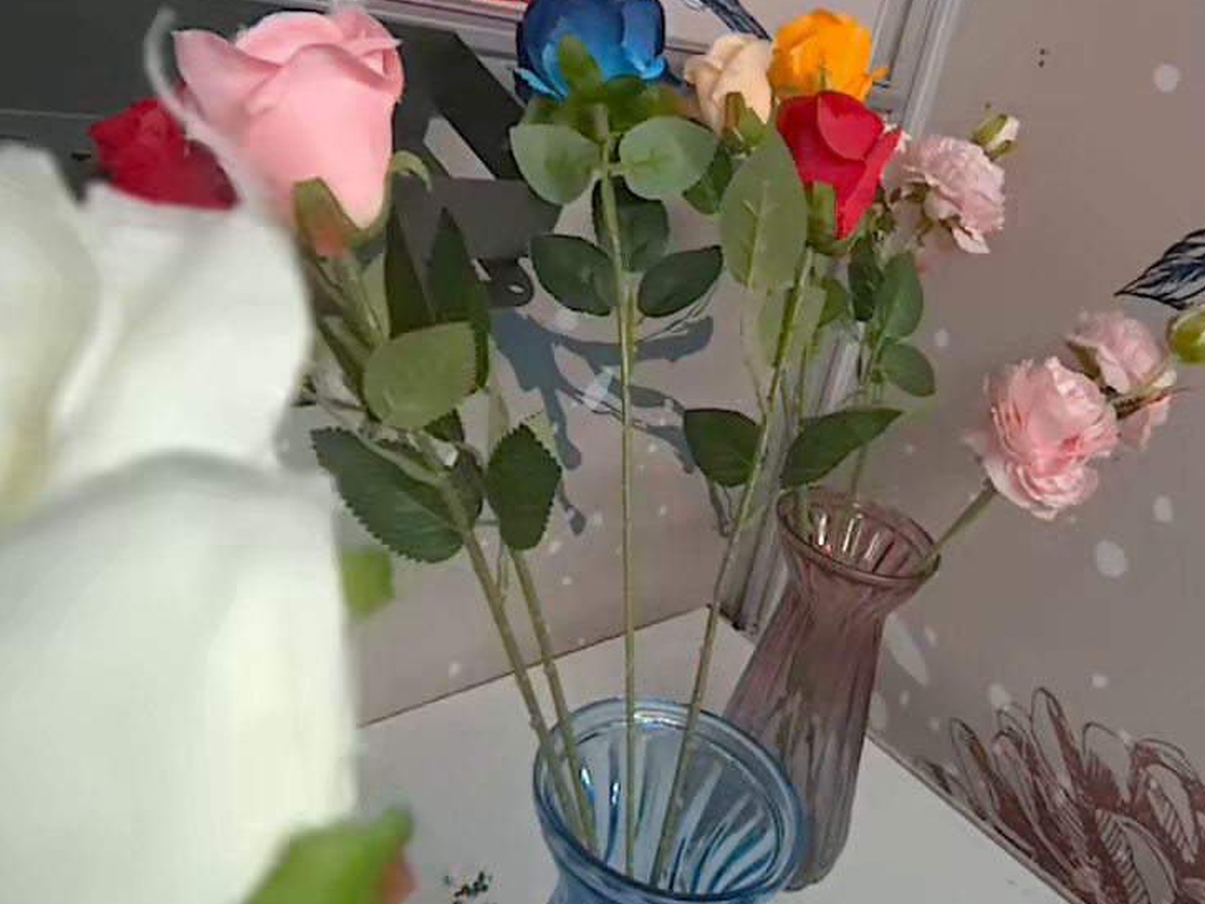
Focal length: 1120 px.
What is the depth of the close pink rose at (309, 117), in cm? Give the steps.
Real size ≈ 4.7 cm
Endpoints: (201, 117), (391, 117)
Size in the image = 391 - 201 = 190 px
Depth = focal length · real size / size in the image = 1120 · 4.7 / 190 = 27.7 cm
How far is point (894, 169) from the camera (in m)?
0.689
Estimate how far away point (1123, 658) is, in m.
0.766
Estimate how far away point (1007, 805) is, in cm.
84.8
